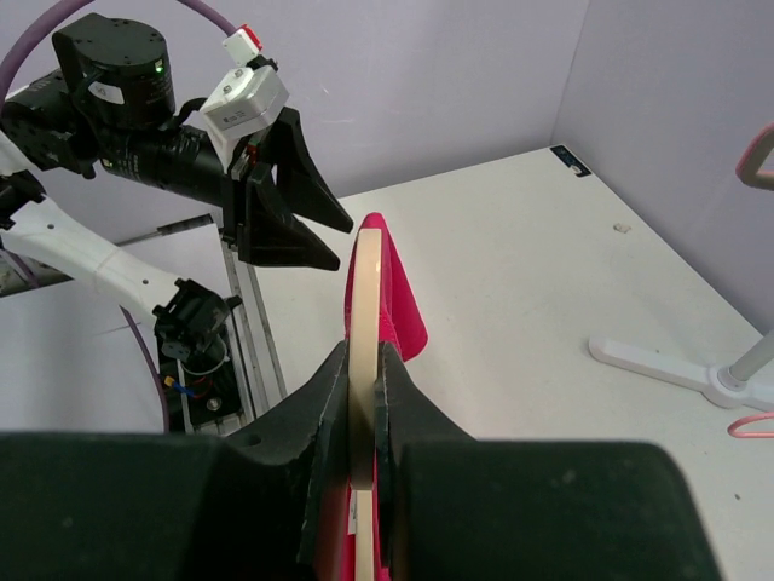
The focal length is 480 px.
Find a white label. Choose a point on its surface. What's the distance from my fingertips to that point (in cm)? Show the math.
Where the fingertips would meet: pixel (367, 350), depth ≈ 14.9 cm
White label: pixel (109, 93), depth ≈ 31.5 cm
Forward = object depth − fingertip depth = 31.5 − 14.9 = 16.6 cm
Right of the fingertips ≈ -18.1 cm
Down from the fingertips ≈ -15.4 cm
Straight-line distance = √(forward² + right² + down²) = √(16.6² + (-18.1)² + (-15.4)²) = 29.0 cm
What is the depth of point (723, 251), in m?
0.753
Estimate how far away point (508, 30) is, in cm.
82.5
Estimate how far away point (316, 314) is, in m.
0.751
